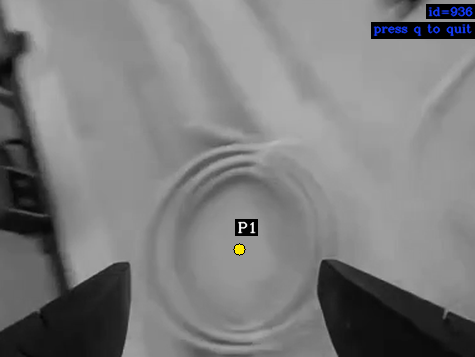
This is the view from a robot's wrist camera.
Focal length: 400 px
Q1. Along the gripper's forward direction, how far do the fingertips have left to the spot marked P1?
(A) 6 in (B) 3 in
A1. A

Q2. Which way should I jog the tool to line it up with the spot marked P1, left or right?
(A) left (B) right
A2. B

